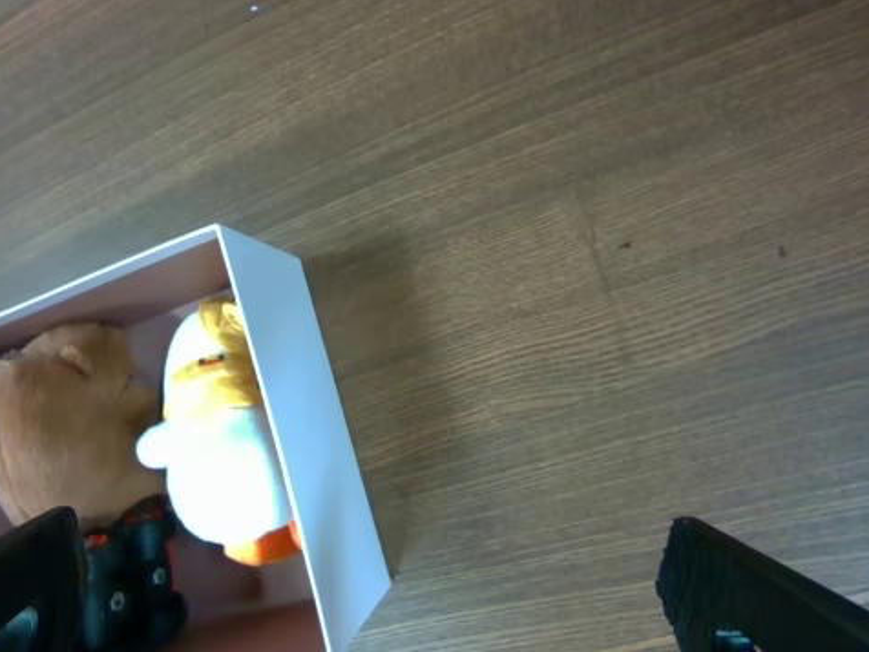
Input: Sideways distance, fingertips to the brown plush, in m? Just the number. Positive means left.
Output: 0.156
Input: How far away along the pointing direction is the brown plush from the gripper fingertips, in m? Just the number.
Output: 0.173
